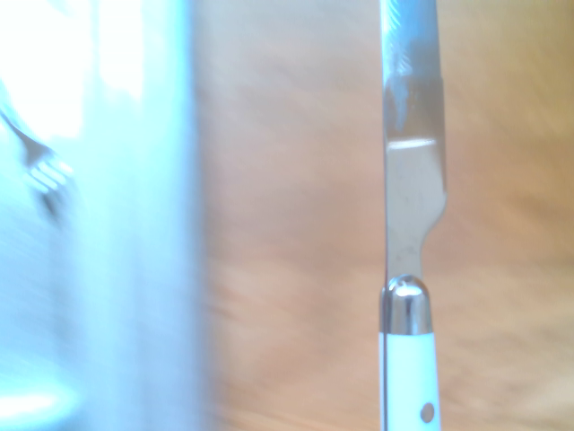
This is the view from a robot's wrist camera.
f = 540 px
* **camera range to pixel (474, 140) (inches):** 8.3
* **depth at pixel (148, 373) (inches):** 7.7
* **pixel (495, 101) depth (inches):** 8.4
* **Euclidean distance pixel (374, 187) to pixel (273, 150) (inches):** 1.6
* **pixel (474, 259) camera distance (inches):** 8.2
* **direct distance pixel (557, 368)–pixel (148, 373) (inches):** 6.0
* **sensor-to-pixel (273, 150) distance (inches):** 8.0
